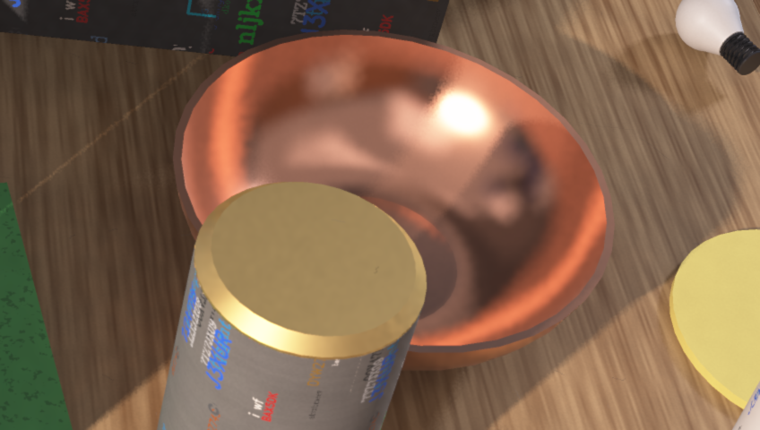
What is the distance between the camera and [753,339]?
693 millimetres

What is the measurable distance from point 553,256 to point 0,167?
0.678 ft

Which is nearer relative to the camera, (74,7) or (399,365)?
(399,365)

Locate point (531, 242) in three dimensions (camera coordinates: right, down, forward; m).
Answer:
(0.056, 0.010, 0.687)

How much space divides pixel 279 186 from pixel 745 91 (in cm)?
33.9

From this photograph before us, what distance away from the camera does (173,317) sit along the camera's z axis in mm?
646

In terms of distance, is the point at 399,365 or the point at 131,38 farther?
the point at 131,38

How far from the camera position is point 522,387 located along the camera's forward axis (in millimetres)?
658

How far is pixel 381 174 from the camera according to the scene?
711 mm

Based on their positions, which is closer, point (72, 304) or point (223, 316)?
point (223, 316)

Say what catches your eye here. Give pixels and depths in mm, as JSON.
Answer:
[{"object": "bulb", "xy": [717, 32], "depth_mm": 798}]

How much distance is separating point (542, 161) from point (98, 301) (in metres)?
0.177

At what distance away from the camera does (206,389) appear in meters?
0.516

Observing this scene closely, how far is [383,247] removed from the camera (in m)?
0.519

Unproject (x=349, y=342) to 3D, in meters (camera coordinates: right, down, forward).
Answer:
(-0.008, 0.034, 0.494)

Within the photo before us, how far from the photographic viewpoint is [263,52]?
68.4 cm

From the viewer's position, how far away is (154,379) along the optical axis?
625 millimetres

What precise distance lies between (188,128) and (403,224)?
9.6cm
